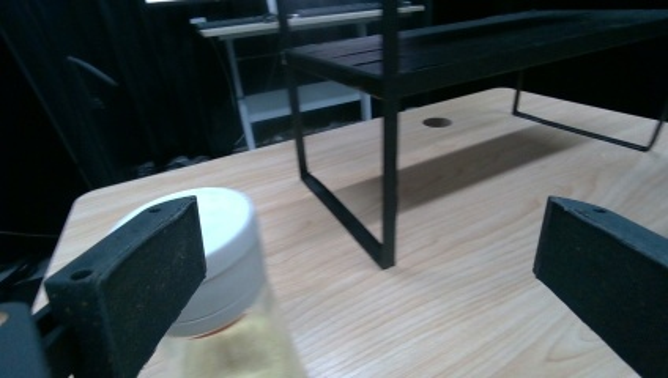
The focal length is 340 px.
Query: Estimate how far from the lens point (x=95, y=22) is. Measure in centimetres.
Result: 153.3 cm, roughly.
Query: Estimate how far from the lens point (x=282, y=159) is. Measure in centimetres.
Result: 59.9 cm, roughly.
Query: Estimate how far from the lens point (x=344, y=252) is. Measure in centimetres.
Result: 37.5 cm, roughly.
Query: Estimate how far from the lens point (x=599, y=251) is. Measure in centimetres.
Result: 7.5 cm, roughly.
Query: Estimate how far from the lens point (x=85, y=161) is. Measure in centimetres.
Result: 101.2 cm, roughly.
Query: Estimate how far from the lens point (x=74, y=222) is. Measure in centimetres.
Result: 46.8 cm, roughly.
